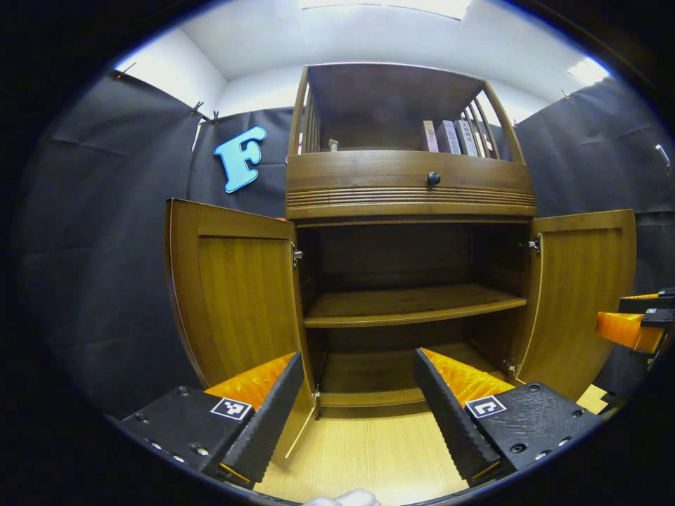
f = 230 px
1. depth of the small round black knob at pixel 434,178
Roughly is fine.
14 in.
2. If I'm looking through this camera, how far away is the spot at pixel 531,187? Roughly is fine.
14 in.
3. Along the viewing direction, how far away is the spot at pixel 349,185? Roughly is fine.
15 in.
